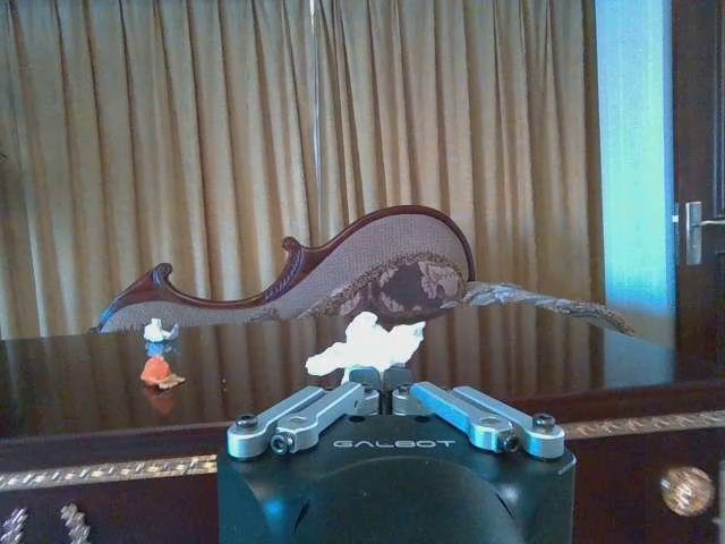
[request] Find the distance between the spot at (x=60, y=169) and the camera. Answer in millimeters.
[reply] 2359 millimeters.
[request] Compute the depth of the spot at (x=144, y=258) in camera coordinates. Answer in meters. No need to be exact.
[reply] 2.43 meters.
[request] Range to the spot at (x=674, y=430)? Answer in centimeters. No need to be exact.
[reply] 38 centimeters.
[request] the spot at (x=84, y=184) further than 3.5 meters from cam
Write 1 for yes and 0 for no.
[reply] 0
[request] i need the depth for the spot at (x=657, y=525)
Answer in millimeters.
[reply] 390 millimeters.
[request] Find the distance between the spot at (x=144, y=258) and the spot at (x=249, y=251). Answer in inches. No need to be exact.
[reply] 23 inches.
